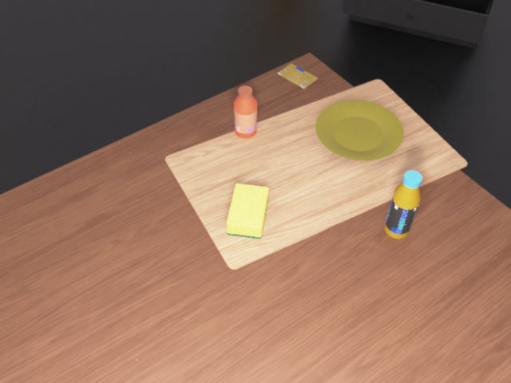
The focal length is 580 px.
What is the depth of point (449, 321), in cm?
99.4
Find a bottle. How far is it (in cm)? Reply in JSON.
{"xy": [245, 113], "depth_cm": 121.9}
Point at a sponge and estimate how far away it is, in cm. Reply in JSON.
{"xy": [247, 211], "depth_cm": 109.8}
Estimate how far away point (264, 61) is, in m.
2.79
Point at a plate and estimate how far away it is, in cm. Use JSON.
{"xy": [359, 130], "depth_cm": 128.7}
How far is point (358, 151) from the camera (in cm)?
124.6
